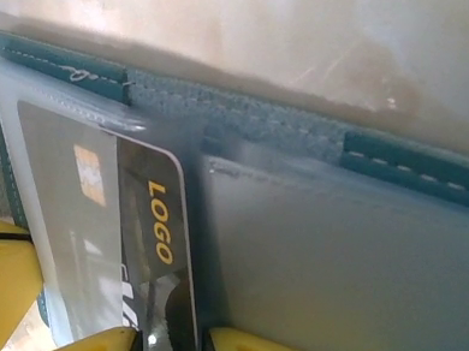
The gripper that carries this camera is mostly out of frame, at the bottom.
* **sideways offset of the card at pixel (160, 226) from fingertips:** Left 0.1 in
